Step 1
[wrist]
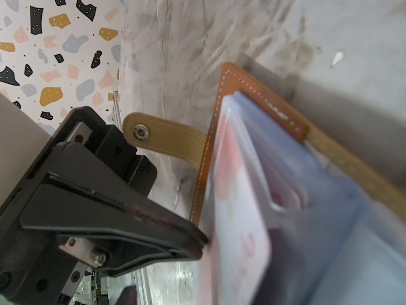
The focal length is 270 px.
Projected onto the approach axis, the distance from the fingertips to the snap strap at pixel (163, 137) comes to 3 inches.
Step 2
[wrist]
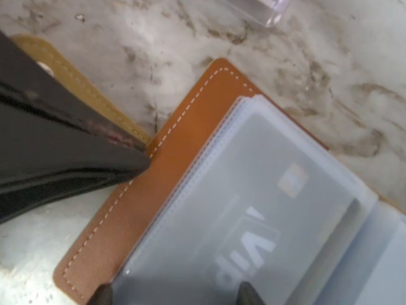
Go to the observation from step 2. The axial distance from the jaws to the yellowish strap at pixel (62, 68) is 2 inches.
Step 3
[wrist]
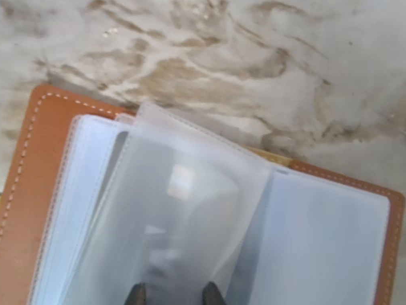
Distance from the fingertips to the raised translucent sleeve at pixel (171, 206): 1 inch.
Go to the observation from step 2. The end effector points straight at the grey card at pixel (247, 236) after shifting 1 inch right and 1 inch up.
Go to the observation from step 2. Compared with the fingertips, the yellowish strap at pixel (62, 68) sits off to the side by 2 inches left.
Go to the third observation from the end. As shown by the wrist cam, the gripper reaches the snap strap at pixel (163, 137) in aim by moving up.
